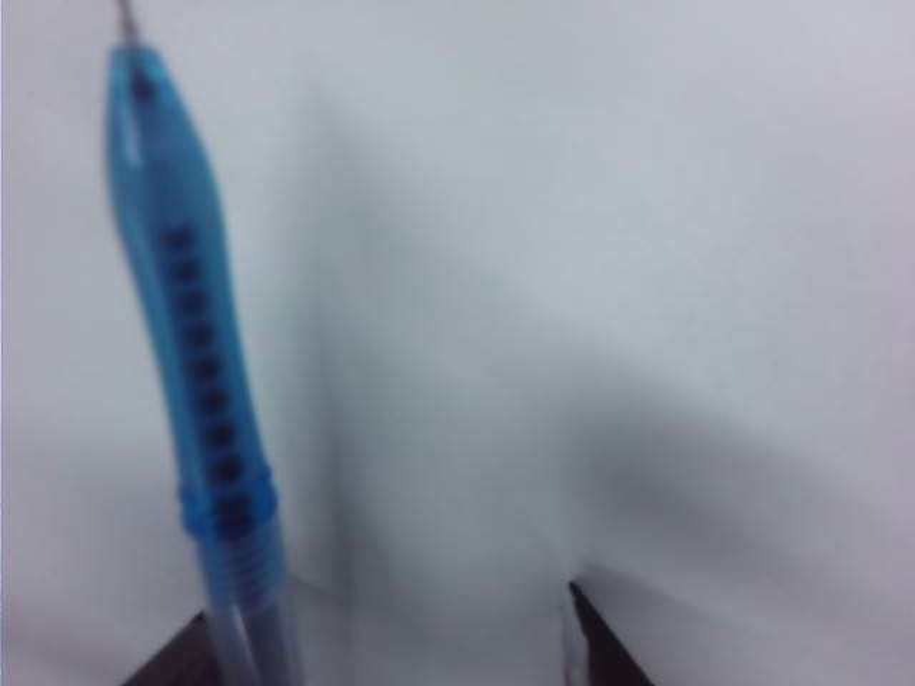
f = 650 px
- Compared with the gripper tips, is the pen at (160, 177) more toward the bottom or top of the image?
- Top
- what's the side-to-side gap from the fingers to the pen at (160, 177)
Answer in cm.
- Left 3.1 centimeters
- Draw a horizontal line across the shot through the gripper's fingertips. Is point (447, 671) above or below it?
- Below
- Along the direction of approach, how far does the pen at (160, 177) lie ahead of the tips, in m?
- 0.021 meters
